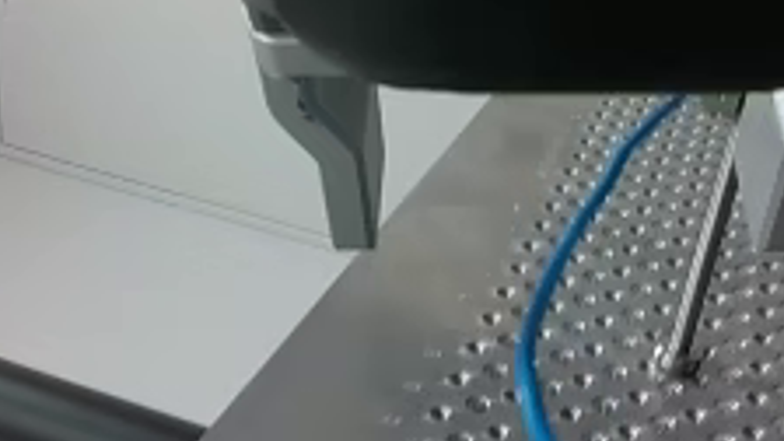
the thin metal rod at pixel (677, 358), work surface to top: 7.5 cm
